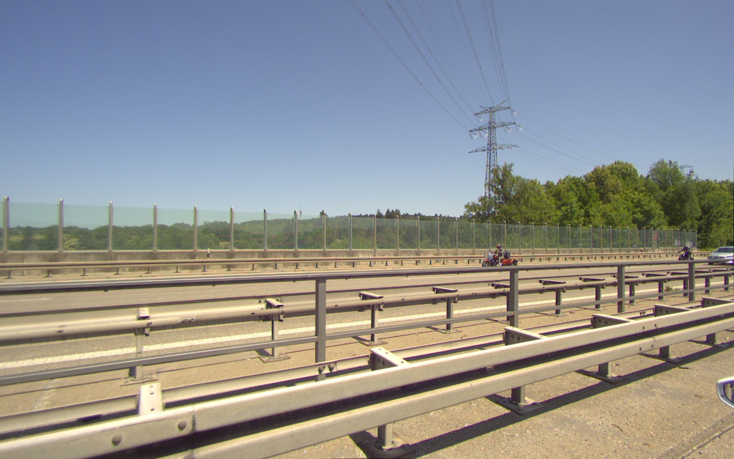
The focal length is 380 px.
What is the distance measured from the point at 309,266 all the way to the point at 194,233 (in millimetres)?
6869

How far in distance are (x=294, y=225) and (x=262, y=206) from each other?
2327 mm

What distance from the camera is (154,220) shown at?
2053 centimetres

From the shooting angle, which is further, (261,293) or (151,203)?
(151,203)

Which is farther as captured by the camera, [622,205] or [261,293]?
[622,205]

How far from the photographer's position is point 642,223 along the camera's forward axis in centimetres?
5471

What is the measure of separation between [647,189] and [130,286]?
69312 mm

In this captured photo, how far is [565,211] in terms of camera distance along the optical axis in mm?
55998

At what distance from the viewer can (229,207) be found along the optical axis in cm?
2245

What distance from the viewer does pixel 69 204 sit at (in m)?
18.7

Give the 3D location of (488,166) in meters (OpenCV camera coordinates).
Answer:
(22.44, -11.87, 71.06)

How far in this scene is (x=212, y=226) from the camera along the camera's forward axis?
2196cm

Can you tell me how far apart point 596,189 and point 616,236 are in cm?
2740

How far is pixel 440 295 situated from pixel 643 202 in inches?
2487

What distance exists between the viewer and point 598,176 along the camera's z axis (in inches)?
2657

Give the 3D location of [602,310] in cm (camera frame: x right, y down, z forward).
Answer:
(443, 143, 718)

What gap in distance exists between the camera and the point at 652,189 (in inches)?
2292

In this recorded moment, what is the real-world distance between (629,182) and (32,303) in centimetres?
8631

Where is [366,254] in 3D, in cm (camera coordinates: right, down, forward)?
(-20, 146, 2567)

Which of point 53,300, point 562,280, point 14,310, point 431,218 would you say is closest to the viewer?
point 562,280

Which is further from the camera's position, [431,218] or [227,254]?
[431,218]

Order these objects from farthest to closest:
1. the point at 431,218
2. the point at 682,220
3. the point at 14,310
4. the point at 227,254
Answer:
the point at 682,220
the point at 431,218
the point at 227,254
the point at 14,310

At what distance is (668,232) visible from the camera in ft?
171
